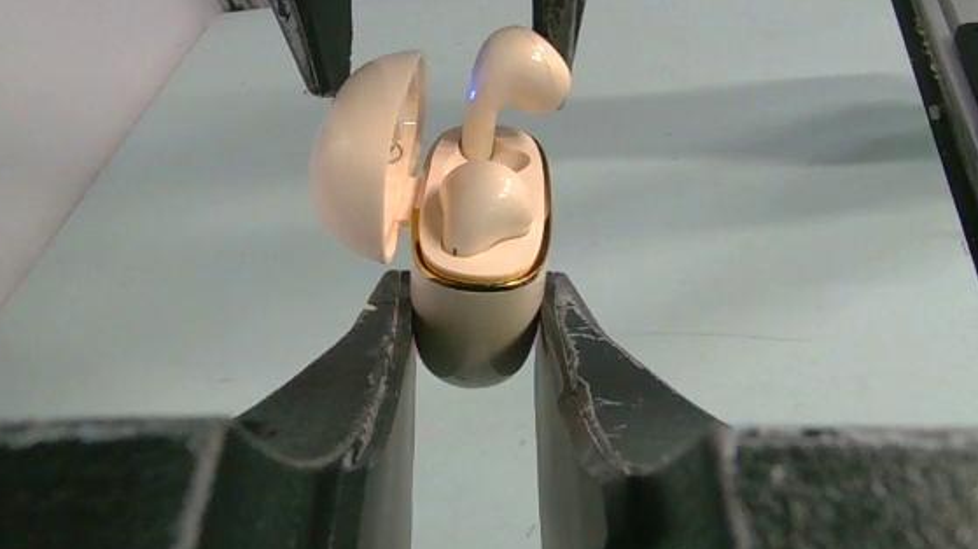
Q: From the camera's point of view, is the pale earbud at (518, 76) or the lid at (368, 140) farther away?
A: The pale earbud
